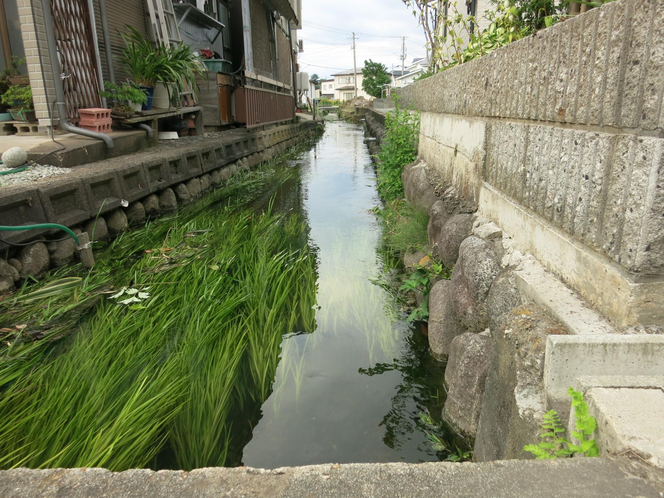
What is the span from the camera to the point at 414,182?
198 inches

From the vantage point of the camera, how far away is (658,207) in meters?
1.26

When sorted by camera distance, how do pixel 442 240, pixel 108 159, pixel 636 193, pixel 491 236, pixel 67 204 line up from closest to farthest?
pixel 636 193 < pixel 491 236 < pixel 442 240 < pixel 67 204 < pixel 108 159

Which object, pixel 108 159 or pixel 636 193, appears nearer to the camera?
pixel 636 193

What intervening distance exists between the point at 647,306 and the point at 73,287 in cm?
321

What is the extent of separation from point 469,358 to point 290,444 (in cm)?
91

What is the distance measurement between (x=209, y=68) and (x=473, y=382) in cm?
918

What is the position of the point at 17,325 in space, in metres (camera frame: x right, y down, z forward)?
(-1.74, 0.43, 2.59)

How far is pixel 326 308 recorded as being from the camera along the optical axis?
358cm

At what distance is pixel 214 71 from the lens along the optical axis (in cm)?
938

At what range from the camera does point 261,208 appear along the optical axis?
6453 millimetres

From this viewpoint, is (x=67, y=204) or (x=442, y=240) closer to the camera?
(x=442, y=240)

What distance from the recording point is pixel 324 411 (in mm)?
2408

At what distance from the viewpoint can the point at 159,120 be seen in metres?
8.52

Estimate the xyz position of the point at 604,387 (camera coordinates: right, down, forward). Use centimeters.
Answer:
(69, 35, 118)

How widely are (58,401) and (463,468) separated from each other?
1714 millimetres

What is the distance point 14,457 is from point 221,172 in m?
6.80

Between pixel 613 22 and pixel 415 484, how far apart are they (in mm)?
1418

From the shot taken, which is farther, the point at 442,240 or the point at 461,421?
the point at 442,240

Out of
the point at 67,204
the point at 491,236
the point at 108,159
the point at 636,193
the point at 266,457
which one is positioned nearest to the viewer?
the point at 636,193

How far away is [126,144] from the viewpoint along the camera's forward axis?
6.14m

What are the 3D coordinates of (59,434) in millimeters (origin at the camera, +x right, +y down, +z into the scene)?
(-1026, 699, 1769)

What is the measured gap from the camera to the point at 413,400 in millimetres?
2469
